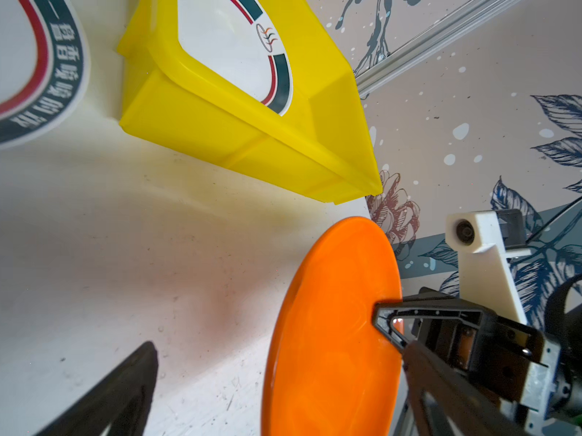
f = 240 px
depth order the spot at pixel (63, 372) vs the spot at pixel (571, 365) - farther = the spot at pixel (571, 365)
further back: the spot at pixel (533, 387) or the spot at pixel (248, 399) = the spot at pixel (248, 399)
larger camera distance the spot at pixel (26, 317) or the spot at pixel (523, 104) = the spot at pixel (523, 104)
estimated depth of the spot at pixel (241, 82) = 28.2 cm
Euclidean distance the spot at pixel (26, 317) to the spot at pixel (63, 372) = 3.4 cm
